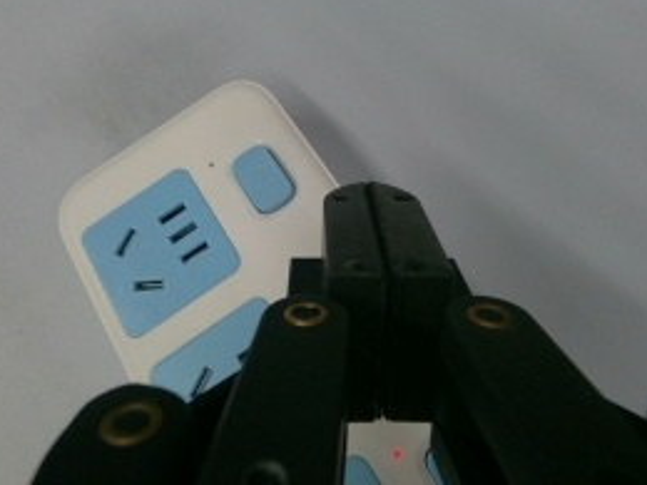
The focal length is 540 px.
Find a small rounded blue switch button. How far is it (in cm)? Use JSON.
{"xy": [265, 177], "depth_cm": 14.1}
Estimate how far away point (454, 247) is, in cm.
15.7
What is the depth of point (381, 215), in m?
0.093
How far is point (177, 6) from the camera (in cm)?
20.0
